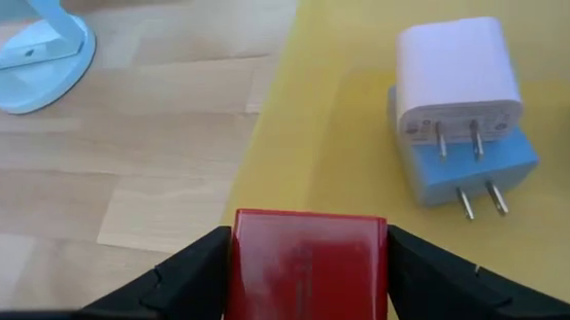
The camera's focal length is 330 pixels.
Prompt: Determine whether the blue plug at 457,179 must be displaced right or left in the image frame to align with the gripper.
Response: left

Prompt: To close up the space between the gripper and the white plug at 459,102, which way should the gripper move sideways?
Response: right

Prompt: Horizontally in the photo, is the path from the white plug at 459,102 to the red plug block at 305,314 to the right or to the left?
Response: left

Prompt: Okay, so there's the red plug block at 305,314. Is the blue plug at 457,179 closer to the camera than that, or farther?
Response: farther

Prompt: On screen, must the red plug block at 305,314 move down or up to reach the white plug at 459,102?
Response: up

